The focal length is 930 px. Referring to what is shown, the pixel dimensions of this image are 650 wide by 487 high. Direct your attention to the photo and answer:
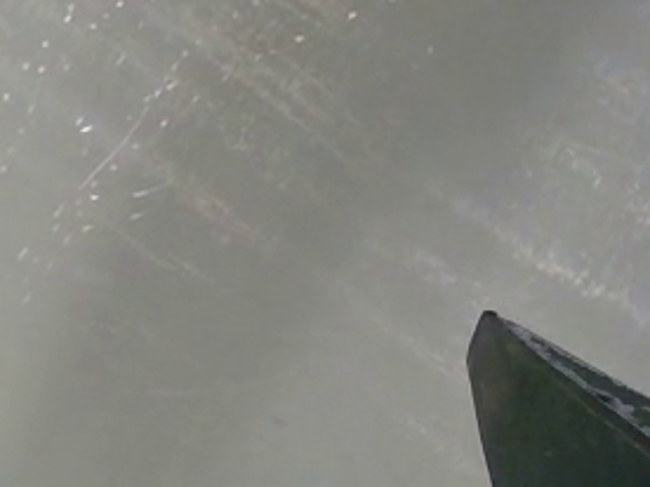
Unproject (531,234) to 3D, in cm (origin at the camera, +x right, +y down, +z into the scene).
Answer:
(7.3, -0.4, 34.0)

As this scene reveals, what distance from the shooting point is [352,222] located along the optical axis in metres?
0.35

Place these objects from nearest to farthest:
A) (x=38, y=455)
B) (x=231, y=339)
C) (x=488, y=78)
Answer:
(x=488, y=78), (x=231, y=339), (x=38, y=455)

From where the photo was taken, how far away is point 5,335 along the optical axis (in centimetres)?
39.3

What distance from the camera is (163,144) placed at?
1.170ft

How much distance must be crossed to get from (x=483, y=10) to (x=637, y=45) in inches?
2.02

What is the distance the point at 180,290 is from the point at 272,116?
0.08 metres

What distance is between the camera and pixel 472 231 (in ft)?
1.13

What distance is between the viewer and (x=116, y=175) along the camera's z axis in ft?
1.19

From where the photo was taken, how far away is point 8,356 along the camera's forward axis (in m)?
0.40

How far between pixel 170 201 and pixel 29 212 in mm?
64

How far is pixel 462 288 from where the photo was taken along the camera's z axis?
35.0 cm

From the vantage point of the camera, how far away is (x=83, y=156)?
364 mm

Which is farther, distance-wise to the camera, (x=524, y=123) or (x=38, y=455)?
(x=38, y=455)

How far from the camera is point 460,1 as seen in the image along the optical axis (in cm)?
32.3

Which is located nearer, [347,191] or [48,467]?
[347,191]

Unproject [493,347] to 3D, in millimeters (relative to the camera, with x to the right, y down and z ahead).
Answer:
(25, 16, 146)

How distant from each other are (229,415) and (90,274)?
0.08 meters

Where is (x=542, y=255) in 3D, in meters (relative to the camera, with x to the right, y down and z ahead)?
(0.077, 0.004, 0.341)

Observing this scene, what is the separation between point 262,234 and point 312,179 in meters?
0.03

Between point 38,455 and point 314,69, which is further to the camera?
point 38,455

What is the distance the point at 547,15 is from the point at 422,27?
0.04 metres

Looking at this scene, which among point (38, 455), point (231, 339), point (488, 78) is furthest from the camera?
point (38, 455)
